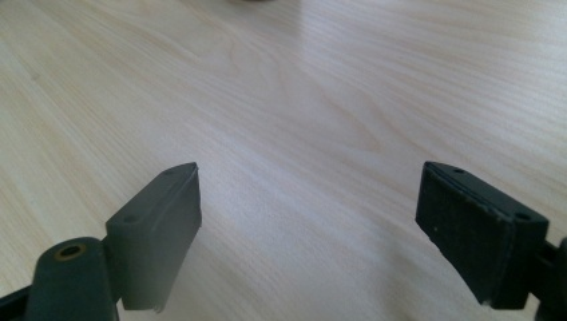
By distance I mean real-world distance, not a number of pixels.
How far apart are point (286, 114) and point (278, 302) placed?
95 mm

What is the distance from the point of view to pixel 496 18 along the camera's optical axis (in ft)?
0.633

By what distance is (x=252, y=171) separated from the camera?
0.144m

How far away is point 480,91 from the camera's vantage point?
161mm

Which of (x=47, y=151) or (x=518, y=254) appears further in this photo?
(x=47, y=151)

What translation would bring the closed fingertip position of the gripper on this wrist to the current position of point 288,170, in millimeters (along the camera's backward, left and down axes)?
(-31, 6, -1)

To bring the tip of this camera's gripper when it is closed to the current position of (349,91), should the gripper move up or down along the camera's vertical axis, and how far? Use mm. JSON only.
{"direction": "up", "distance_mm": 46}

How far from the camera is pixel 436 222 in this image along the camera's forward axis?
86 millimetres

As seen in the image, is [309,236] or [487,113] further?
[487,113]

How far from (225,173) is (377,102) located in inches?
3.61

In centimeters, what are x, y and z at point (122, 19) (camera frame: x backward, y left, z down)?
(-22.3, 12.4, -10.9)

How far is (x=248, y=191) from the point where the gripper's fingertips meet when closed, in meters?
0.038

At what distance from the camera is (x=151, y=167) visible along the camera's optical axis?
150mm

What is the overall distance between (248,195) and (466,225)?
0.090 metres

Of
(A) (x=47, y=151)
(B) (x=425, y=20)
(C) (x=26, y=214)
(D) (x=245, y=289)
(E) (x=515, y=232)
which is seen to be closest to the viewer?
(E) (x=515, y=232)

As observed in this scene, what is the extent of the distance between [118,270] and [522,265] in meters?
0.089

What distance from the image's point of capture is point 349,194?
0.135 m

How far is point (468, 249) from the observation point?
7.4 cm

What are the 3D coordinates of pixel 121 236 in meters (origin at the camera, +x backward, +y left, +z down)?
(-0.062, 0.035, 0.016)

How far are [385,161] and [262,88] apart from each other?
0.082m

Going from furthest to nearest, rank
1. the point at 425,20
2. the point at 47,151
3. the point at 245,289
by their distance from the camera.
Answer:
1. the point at 425,20
2. the point at 47,151
3. the point at 245,289

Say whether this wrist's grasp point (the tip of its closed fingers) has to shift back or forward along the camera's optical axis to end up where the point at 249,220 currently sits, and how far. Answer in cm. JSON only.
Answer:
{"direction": "forward", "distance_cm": 1.9}

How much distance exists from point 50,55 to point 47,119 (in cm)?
6.5

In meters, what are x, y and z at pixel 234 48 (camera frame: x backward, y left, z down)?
(-0.194, 0.032, -0.075)

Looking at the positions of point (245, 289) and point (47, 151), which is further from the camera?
point (47, 151)

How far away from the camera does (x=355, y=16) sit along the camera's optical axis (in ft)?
0.668

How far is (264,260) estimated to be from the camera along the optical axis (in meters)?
0.122
